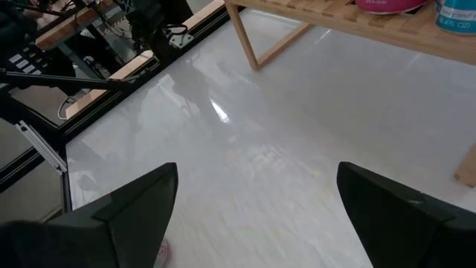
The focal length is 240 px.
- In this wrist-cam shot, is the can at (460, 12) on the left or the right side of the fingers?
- Easy: right.
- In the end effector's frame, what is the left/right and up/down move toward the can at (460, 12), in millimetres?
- You'd move 138mm to the right and 75mm up.
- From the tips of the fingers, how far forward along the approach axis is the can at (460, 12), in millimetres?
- The can at (460, 12) is 84mm ahead.
